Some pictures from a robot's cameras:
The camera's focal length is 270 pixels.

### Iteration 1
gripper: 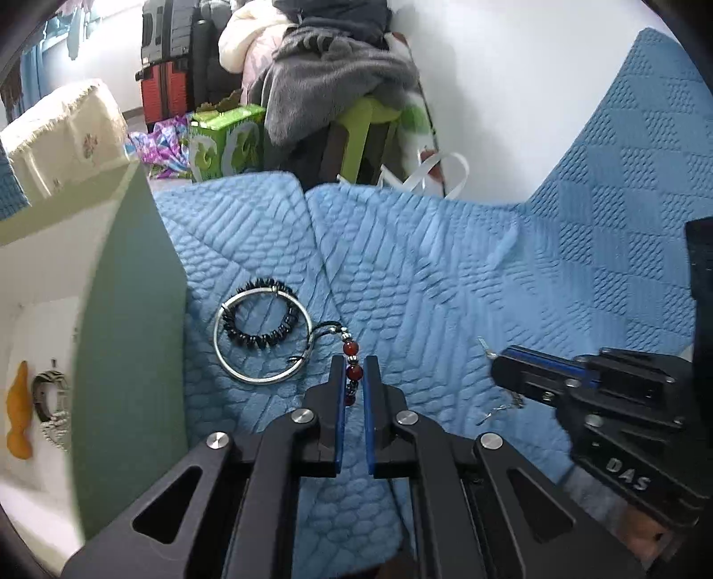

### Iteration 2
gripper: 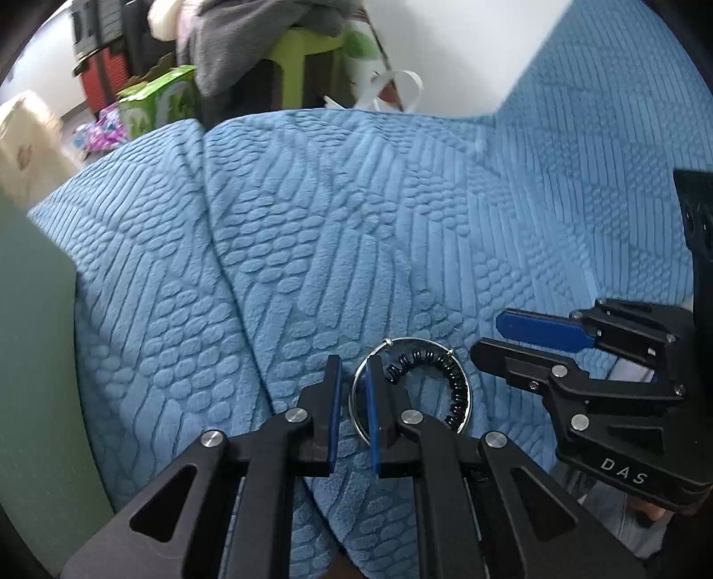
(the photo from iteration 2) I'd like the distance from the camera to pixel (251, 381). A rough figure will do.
approximately 12 cm
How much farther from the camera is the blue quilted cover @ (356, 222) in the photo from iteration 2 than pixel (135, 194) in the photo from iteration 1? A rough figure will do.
8 cm
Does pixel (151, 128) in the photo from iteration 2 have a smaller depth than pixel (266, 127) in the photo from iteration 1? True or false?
true
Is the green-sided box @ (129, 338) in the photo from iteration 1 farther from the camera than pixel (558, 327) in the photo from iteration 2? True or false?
false
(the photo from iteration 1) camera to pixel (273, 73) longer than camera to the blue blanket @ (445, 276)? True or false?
true
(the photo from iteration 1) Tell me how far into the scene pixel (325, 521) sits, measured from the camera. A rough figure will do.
approximately 12 cm
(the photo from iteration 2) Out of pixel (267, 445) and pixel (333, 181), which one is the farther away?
pixel (333, 181)
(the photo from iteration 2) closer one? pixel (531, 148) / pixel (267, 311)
pixel (267, 311)
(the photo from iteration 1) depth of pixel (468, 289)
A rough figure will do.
approximately 25 cm
